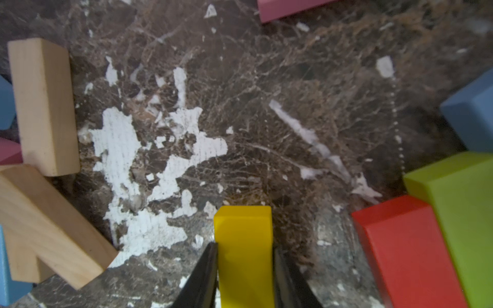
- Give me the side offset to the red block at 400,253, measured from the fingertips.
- Something like 0.071 m to the right.
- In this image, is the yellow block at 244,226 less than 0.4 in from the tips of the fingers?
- no
